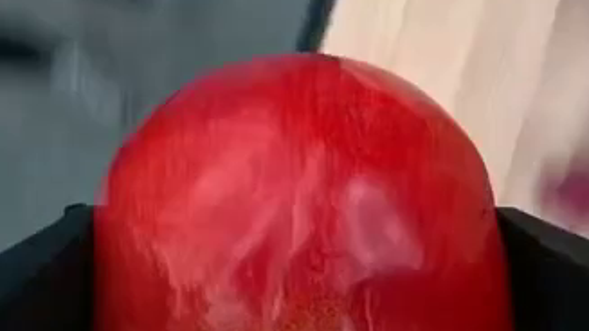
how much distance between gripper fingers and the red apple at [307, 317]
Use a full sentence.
The gap between the jaw tips and the red apple at [307, 317] is about 3.2cm.

